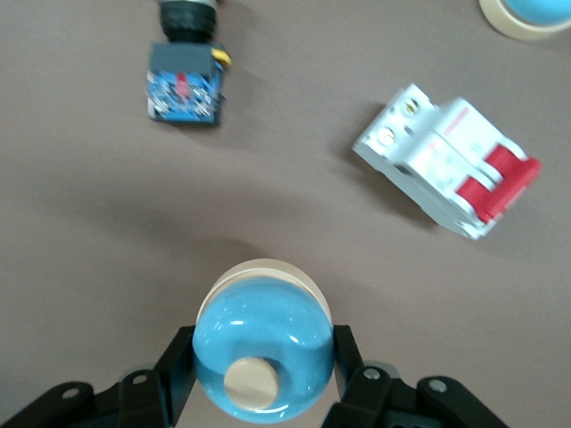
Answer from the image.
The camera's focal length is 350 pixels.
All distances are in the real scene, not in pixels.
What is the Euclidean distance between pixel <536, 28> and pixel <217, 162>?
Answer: roughly 19.3 centimeters
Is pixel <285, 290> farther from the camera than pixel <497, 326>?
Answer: no
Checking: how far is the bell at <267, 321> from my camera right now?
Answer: roughly 12.4 centimeters
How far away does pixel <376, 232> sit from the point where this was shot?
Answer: roughly 21.4 centimeters
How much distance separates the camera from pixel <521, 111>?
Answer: roughly 20.4 centimeters
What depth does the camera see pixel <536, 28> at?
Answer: roughly 18.8 centimeters
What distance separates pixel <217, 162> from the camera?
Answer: roughly 20.9 centimeters
